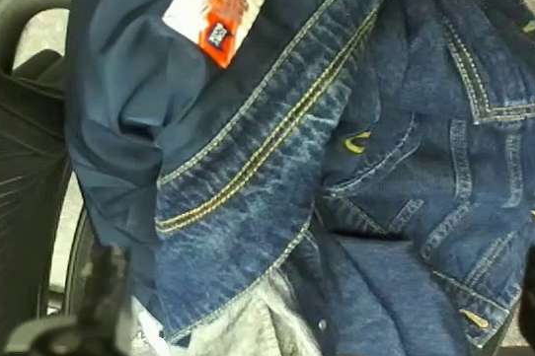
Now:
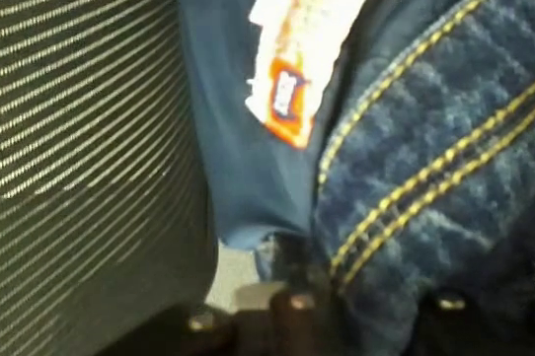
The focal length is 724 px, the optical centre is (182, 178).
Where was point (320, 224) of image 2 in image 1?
moved
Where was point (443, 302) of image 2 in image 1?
on the gripper
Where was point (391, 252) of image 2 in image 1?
moved
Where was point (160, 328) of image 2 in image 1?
on the gripper
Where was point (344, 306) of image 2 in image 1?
on the gripper
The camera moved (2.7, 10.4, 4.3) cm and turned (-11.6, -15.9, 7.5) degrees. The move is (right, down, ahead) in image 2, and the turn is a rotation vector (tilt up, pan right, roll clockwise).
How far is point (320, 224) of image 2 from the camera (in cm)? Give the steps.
Same point in image 1: it moved, so can't triangulate
Depth ≈ 13.6 cm
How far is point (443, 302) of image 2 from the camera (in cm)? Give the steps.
Same point in image 1: it moves with the camera, so can't triangulate
Depth ≈ 12.2 cm
